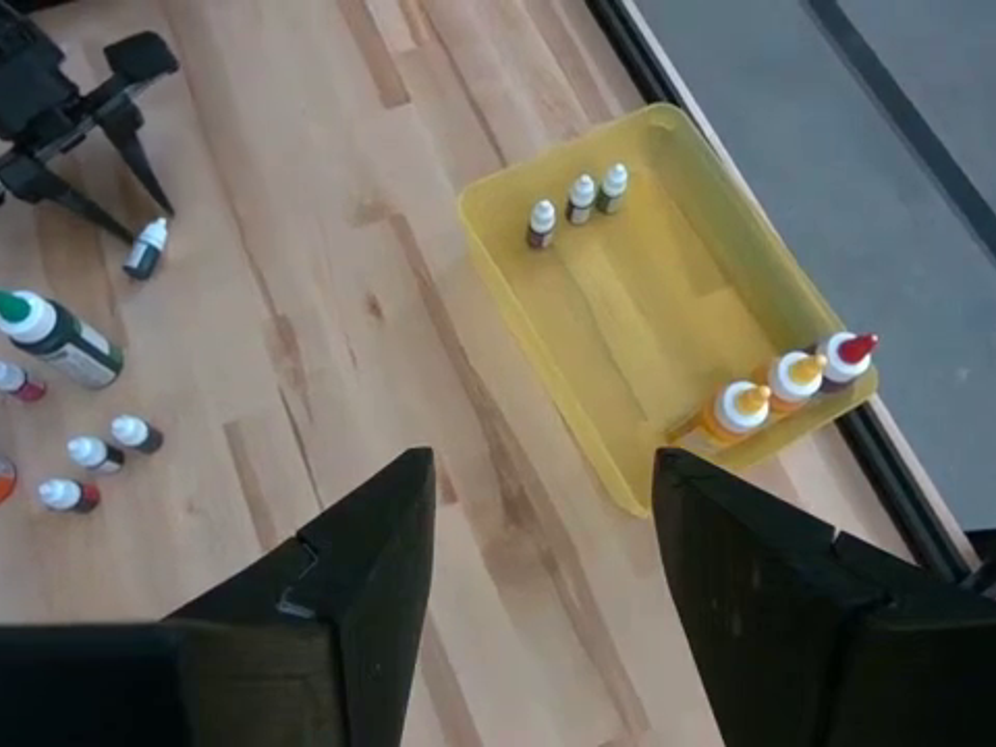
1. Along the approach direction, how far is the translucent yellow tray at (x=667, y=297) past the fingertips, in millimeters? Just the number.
406
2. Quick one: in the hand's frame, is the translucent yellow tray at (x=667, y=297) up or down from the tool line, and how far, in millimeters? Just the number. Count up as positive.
-75
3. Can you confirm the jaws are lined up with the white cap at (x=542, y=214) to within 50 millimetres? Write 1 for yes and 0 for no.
1
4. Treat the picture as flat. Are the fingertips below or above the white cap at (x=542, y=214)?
below
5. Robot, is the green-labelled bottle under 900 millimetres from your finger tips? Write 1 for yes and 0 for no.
1
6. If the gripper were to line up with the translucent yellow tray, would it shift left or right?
right
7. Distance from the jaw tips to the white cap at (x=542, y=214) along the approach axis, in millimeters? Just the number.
399
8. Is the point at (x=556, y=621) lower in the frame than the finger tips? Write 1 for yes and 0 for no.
1
